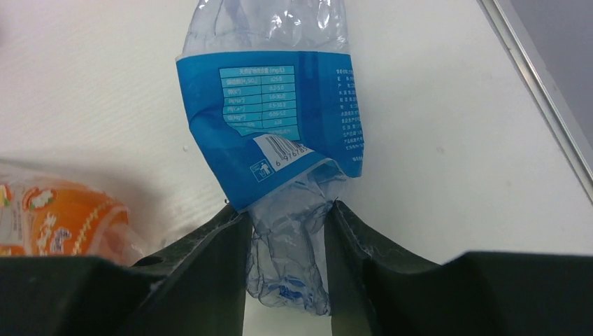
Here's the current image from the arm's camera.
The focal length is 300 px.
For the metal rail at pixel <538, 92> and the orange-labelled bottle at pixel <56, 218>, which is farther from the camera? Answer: the metal rail
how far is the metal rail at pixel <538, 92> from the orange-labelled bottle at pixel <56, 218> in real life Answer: 0.270 m
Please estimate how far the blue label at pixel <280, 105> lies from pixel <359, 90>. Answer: 0.079 m
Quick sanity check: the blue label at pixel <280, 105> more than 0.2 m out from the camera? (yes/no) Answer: no
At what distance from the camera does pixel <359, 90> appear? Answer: 0.179 m
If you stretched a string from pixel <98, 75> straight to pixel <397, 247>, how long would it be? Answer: 0.184 m
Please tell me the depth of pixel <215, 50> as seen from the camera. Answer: 0.114 m
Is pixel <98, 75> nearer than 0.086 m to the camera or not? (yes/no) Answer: no
